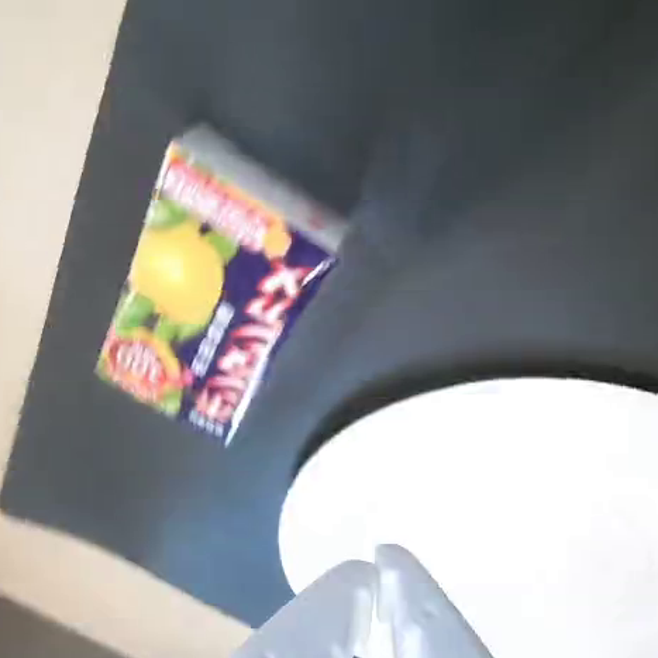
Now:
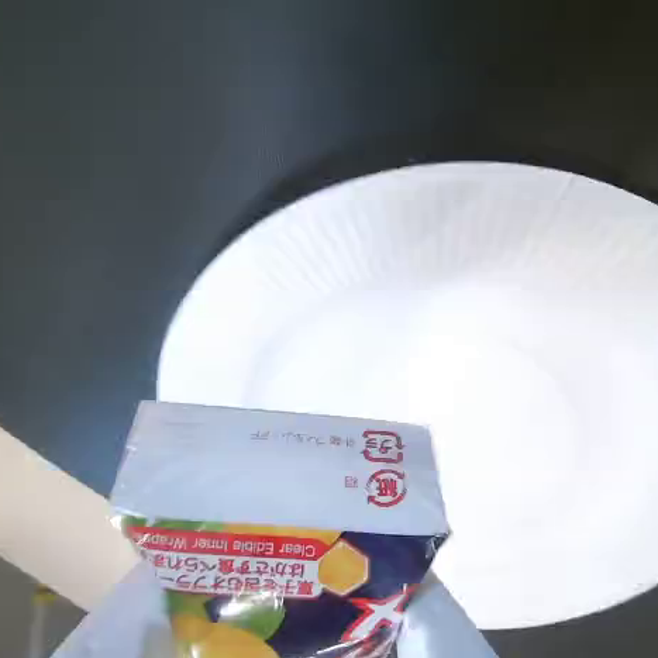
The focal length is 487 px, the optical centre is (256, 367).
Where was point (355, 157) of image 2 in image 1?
[422, 374]
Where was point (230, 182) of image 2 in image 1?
[323, 392]
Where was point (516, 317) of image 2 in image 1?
[572, 472]
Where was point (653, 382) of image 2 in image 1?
out of view
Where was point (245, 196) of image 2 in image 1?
[336, 400]
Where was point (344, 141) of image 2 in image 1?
[412, 365]
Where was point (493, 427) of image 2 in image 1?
[566, 549]
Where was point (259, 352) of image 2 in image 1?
[356, 505]
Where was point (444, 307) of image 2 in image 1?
[509, 468]
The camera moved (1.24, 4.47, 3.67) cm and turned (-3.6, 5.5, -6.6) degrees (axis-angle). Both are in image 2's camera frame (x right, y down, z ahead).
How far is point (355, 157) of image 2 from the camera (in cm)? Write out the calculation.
Match in image 1: (422, 374)
Lens distortion: small
Corrected for the turn = (422, 374) rotated by (3.6, -5.5, 6.6) degrees = (371, 360)
Shift in y = 360 - 157 = 203 px
Pixels from centre = 360 - 367 = -7 px
Depth = (focal length * move down - pixels from centre * move ahead) / shift = (487 * 4.47 - (-7) * 3.67) / 203 = (2176.89 - (-25.69)) / 203 = 2202.58 / 203 = 10.9 cm
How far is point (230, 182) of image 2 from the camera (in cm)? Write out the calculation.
Match in image 1: (323, 392)
Lens distortion: small
Corrected for the turn = (323, 392) rotated by (3.6, -5.5, 6.6) degrees = (274, 366)
Shift in y = 366 - 182 = 184 px
Pixels from centre = 366 - 367 = -1 px
Depth = (focal length * move down - pixels from centre * move ahead) / shift = (487 * 4.47 - (-1) * 3.67) / 184 = (2176.89 - (-3.67)) / 184 = 2180.56 / 184 = 11.9 cm
